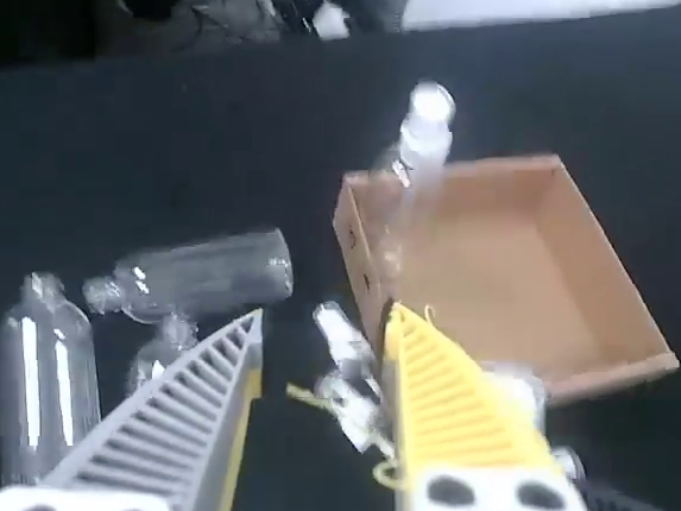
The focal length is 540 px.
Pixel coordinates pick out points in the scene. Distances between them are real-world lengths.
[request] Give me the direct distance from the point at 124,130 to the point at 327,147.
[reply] approximately 6.0 inches
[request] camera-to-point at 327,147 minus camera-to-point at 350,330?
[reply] approximately 3.2 inches
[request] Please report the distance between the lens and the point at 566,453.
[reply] approximately 12.3 inches
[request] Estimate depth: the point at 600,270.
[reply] approximately 14.0 inches
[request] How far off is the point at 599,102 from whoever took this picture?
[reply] approximately 19.3 inches
